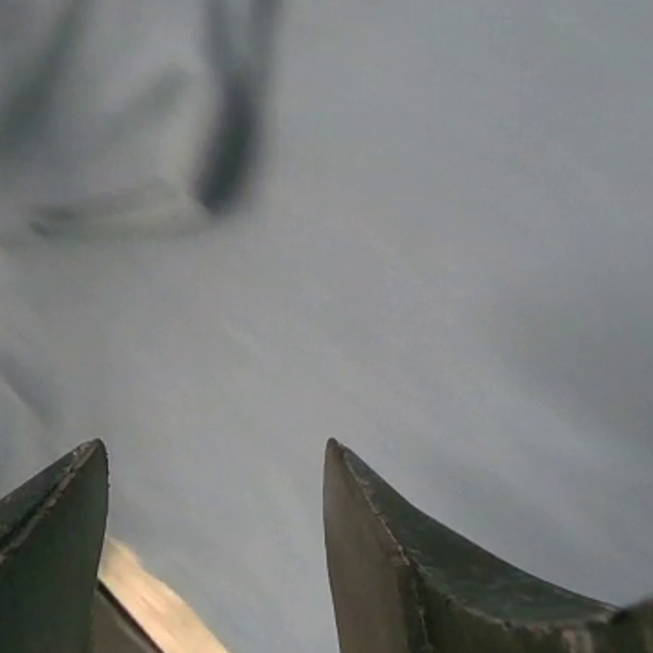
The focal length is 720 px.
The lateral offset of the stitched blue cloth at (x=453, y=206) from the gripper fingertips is 65 mm right.
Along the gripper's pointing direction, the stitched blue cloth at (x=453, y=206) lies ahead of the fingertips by 84 mm.
